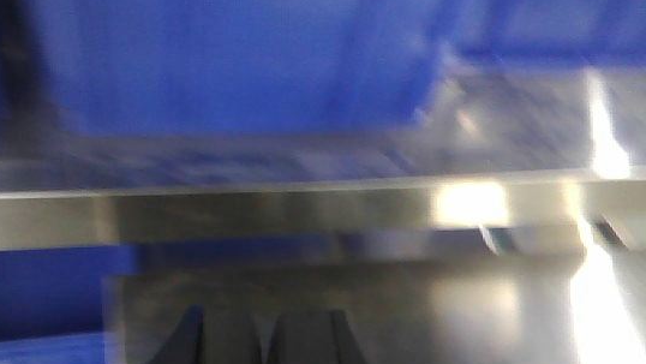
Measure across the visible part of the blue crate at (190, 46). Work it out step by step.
Actual size ≈ 33.1 cm
Endpoints: (37, 46), (447, 46)
Size in the image = 447 - 37 = 410 px
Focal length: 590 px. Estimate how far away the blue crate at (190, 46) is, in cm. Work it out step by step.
Distance from the camera = focal length · actual size / size in the image = 590 · 33.1 / 410 = 47.6 cm
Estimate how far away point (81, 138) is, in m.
0.448
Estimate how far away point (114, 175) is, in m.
0.429
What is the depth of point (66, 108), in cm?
47.3
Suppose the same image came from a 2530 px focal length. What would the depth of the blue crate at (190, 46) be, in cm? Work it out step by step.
Distance from the camera = focal length · actual size / size in the image = 2530 · 33.1 / 410 = 204.3 cm
